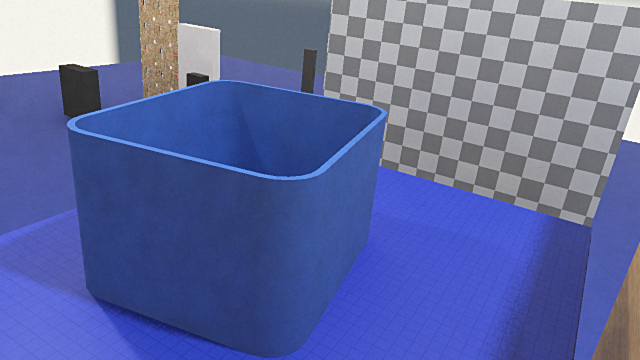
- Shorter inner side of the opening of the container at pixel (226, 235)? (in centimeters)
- 29.3 cm
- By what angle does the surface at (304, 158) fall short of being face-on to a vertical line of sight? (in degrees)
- 90°
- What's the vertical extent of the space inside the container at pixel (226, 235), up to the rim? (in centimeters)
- 20.6 cm
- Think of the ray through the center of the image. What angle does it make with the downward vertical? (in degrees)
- 67°
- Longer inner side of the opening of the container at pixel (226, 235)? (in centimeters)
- 34.0 cm
